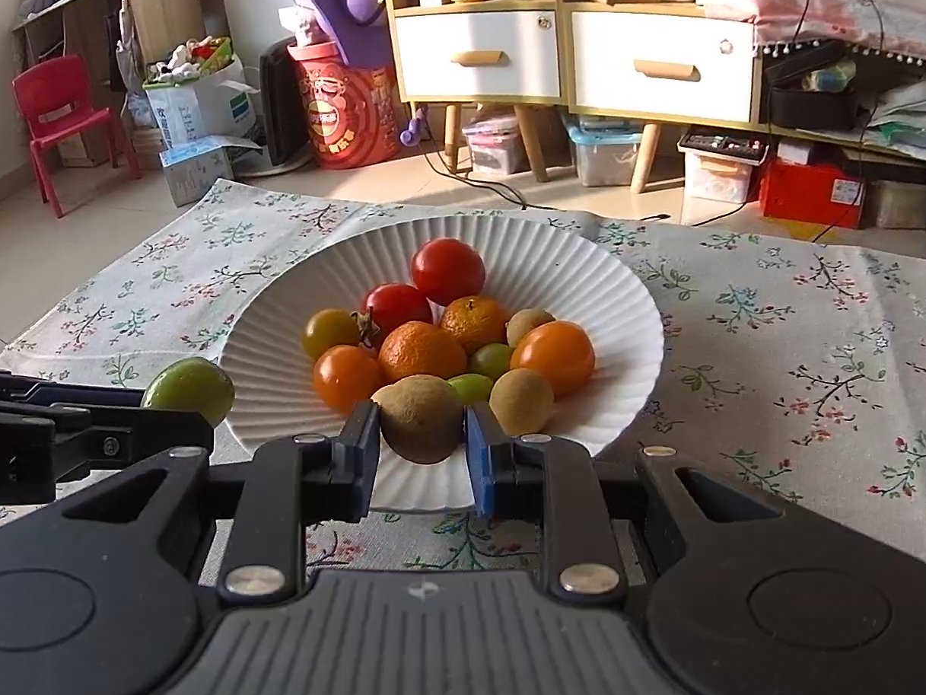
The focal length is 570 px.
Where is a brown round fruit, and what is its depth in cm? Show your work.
Pixel: (421, 419)
Edges: (414, 375), (439, 461)
Span in the image = √((439 − 414)² + (461 − 375)²) = 90 px
True span ≈ 2.4 cm
Distance from the camera = focal length × true span / span in the image = 570 × 2.4 / 90 = 15.2 cm
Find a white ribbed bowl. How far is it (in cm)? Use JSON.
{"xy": [624, 314], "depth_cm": 25.9}
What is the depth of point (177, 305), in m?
0.38
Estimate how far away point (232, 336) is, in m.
0.28
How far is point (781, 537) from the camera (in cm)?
5.5
